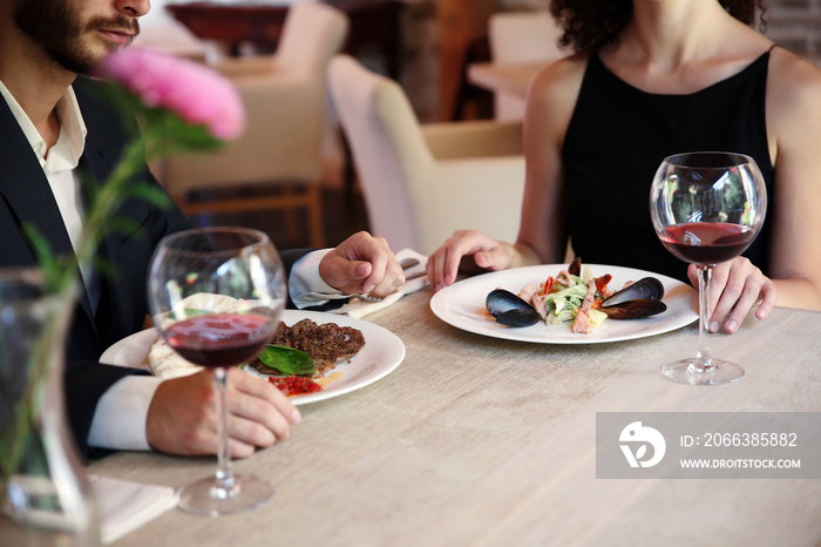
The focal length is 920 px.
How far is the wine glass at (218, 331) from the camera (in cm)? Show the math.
Edges: (216, 227), (216, 516)
Actual span ~ 24.4 cm
Span in pixels = 516 - 227 = 289 px
Distance from the camera = focal length * actual span / span in pixels = 920 * 24.4 / 289 = 77.7 cm
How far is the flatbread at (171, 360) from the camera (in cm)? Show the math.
Edges: (156, 341), (199, 371)
Actual span ~ 6.0 cm
Span in pixels = sqrt((199 - 156)**2 + (371 - 341)**2) = 52 px
Distance from the camera = focal length * actual span / span in pixels = 920 * 6.0 / 52 = 106.2 cm
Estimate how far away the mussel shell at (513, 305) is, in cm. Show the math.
Edges: (489, 293), (534, 324)
Actual span ~ 7.4 cm
Span in pixels = sqrt((534 - 489)**2 + (324 - 293)**2) = 55 px
Distance from the camera = focal length * actual span / span in pixels = 920 * 7.4 / 55 = 123.8 cm
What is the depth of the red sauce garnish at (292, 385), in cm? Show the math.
Edges: (268, 378), (322, 388)
Actual span ~ 6.2 cm
Span in pixels = sqrt((322 - 268)**2 + (388 - 378)**2) = 55 px
Distance from the camera = focal length * actual span / span in pixels = 920 * 6.2 / 55 = 103.7 cm
